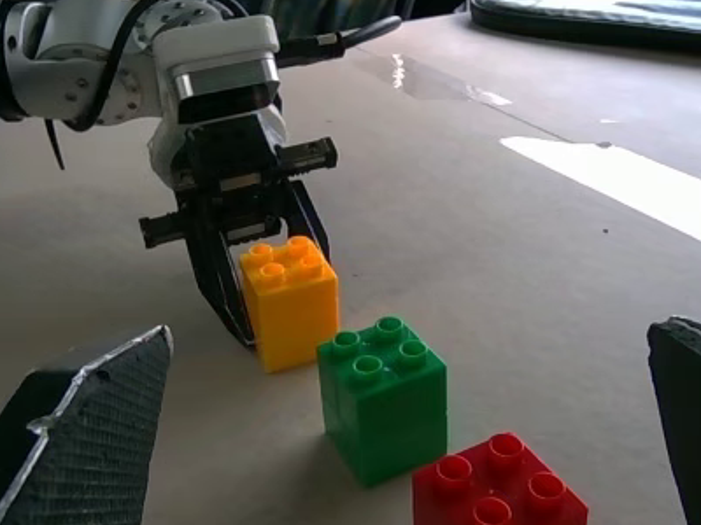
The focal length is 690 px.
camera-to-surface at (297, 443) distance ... 23.6 centimeters
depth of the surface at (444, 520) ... 16.4 centimeters
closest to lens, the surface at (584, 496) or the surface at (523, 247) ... the surface at (584, 496)
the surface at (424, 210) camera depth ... 37.9 centimeters
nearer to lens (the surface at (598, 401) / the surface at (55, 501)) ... the surface at (55, 501)
